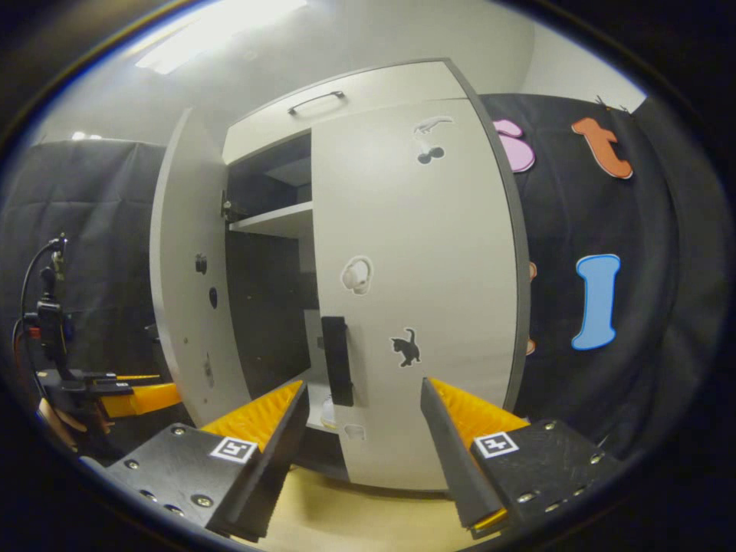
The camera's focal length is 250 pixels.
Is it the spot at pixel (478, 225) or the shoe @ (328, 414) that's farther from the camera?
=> the shoe @ (328, 414)
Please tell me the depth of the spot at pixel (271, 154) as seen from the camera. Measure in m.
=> about 0.403 m
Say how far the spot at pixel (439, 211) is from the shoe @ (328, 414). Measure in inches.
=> about 18.0 in
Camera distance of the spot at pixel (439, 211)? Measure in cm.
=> about 25.4 cm
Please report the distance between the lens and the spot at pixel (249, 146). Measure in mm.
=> about 386 mm
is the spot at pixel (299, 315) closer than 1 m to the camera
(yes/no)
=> yes
